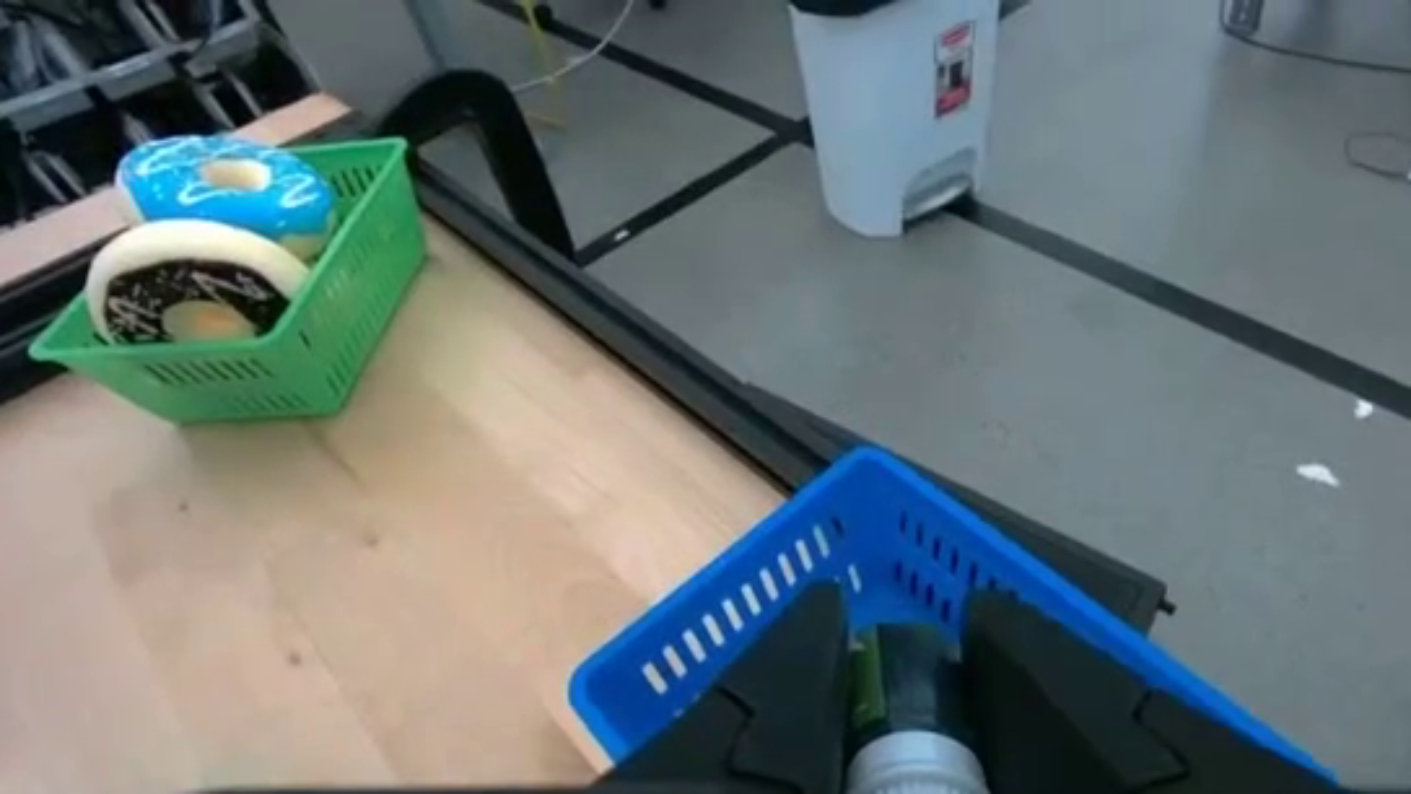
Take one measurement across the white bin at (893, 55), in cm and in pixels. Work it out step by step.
Physical span: about 35.8 cm
Edges: (810, 118), (986, 118)
Span in pixels = 986 - 810 = 176 px
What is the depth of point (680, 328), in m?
1.65
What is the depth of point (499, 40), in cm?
262.0
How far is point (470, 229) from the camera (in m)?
0.43
